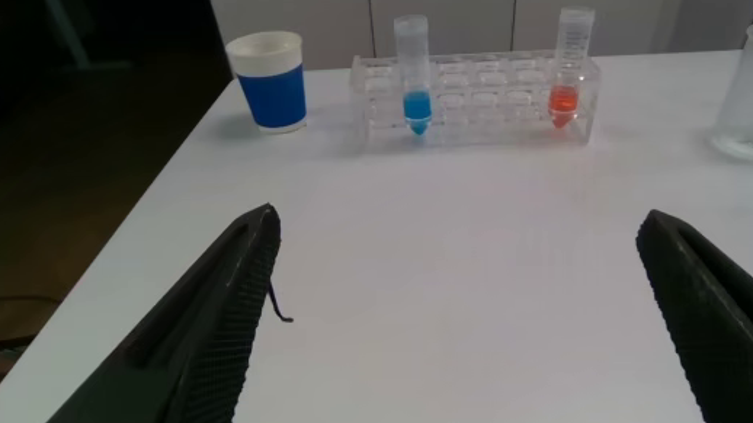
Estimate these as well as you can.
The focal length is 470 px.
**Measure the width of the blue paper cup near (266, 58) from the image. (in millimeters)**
about 64 mm

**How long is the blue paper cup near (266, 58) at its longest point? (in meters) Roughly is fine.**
about 0.11 m

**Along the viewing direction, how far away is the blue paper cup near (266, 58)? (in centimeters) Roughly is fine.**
about 46 cm

